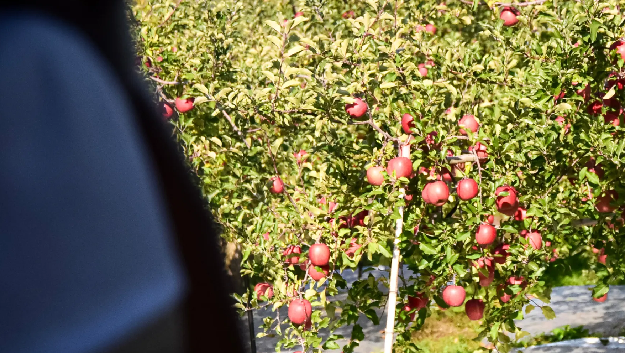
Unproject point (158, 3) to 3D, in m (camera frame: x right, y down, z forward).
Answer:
(-0.85, -0.96, 5.58)

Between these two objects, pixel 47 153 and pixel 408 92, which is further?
pixel 408 92

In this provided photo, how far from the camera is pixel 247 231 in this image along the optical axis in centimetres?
417

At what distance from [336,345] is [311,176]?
0.72 m

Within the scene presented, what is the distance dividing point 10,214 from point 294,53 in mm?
3431

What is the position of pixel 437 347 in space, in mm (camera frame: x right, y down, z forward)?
(1021, 1400, 7916)

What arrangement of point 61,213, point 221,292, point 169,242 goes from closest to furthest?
point 61,213
point 169,242
point 221,292

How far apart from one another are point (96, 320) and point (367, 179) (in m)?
3.33

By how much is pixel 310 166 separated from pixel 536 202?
3.25 feet

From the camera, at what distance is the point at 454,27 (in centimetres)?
496

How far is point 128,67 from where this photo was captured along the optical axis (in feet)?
2.30

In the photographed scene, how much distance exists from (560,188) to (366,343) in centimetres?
433

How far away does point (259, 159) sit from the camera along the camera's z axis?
4353mm

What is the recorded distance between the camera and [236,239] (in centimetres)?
434

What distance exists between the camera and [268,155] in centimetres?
424

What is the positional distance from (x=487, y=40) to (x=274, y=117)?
4.70ft

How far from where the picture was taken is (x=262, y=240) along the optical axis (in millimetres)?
3939

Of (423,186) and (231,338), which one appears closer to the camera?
(231,338)

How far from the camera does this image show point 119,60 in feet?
2.23

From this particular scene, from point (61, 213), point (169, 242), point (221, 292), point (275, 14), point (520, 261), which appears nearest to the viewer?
point (61, 213)

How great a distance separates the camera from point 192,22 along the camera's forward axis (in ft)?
17.3

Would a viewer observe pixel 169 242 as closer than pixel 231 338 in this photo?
Yes

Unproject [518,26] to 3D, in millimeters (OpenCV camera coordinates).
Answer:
(924, -676, 4306)
